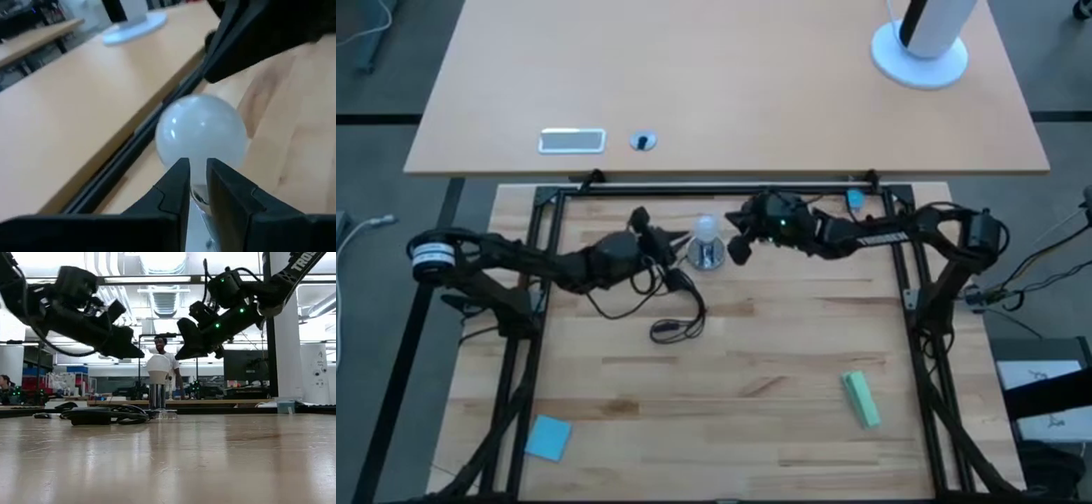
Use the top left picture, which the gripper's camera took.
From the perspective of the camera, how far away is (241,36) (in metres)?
0.149

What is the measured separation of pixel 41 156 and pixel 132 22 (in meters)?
0.672

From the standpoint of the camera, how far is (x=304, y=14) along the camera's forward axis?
135 millimetres

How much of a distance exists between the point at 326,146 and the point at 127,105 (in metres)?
0.352

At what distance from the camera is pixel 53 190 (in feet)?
1.123

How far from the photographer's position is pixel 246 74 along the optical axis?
0.432 m

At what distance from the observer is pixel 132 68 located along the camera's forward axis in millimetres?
632

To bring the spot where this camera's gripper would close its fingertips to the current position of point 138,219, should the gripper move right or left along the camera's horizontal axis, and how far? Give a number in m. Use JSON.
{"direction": "left", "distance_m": 0.019}

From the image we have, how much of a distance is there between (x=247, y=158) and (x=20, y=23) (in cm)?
265.4

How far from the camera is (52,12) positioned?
2.332 metres

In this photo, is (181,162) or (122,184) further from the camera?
(122,184)

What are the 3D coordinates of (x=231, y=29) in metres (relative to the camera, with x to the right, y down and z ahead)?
(0.044, -0.067, 0.155)

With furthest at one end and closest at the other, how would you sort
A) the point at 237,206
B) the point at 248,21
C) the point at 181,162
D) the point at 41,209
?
the point at 41,209, the point at 248,21, the point at 181,162, the point at 237,206

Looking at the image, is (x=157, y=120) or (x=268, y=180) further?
(x=157, y=120)

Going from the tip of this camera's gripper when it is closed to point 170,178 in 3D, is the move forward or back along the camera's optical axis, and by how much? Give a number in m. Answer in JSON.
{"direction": "back", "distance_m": 0.029}

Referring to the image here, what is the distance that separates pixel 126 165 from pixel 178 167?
9.94 inches

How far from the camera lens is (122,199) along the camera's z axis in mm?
294

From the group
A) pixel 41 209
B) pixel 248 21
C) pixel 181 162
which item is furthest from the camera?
pixel 41 209

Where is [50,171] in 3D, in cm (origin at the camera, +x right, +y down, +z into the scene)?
(-19.4, 7.5, 38.1)

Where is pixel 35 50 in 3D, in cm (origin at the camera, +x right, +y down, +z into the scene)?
(-77.9, -44.9, 136.8)

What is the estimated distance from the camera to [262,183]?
0.809 feet

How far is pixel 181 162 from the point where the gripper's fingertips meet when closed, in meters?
0.015

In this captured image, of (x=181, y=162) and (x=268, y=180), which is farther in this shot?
(x=268, y=180)

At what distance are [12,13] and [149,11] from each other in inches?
67.53

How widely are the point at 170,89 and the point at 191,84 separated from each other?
0.068 metres

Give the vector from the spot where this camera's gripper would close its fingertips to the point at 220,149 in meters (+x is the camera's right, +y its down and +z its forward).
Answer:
(0.014, -0.007, 0.015)

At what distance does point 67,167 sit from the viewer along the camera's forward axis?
37.5cm
